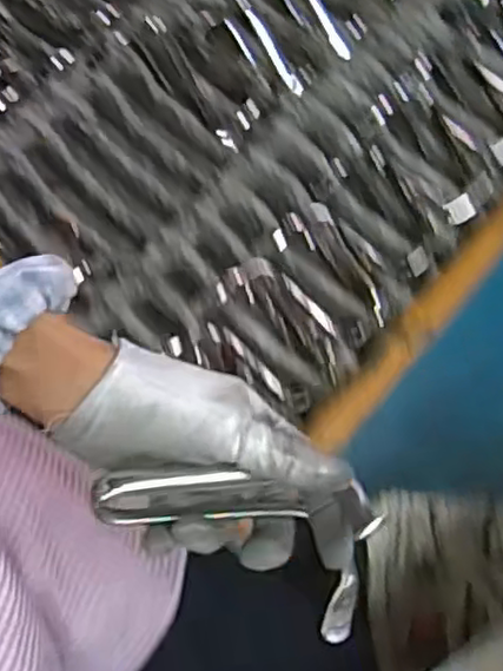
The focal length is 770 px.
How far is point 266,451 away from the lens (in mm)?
351

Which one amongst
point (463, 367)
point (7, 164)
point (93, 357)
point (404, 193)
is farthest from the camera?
point (463, 367)

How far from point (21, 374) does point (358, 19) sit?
505mm

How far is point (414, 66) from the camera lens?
0.67m

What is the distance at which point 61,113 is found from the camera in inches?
25.08

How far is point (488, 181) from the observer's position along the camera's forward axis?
0.67m

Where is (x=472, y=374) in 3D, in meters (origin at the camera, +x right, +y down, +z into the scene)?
(0.361, 0.055, 1.380)

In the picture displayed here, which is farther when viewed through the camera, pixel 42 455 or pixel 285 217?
pixel 285 217

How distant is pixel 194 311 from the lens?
1.954ft

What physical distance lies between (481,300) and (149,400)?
1.14 metres

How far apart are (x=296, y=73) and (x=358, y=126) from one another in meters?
0.07

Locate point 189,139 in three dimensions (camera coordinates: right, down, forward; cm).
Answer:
(-5.5, -17.5, 67.4)

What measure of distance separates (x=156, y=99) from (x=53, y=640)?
426 millimetres

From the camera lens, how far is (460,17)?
0.71 metres

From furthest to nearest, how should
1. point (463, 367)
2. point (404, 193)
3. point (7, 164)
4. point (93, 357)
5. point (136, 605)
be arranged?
point (463, 367) → point (404, 193) → point (7, 164) → point (136, 605) → point (93, 357)

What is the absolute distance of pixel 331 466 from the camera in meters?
0.35

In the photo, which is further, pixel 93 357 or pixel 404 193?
pixel 404 193

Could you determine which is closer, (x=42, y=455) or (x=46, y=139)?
(x=42, y=455)

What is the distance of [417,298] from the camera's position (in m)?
0.63

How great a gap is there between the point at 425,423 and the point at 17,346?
1099 millimetres

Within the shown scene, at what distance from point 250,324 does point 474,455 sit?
0.84 metres

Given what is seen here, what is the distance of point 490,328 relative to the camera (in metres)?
1.39

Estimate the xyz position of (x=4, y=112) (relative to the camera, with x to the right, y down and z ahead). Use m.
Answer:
(-0.213, -0.193, 0.630)
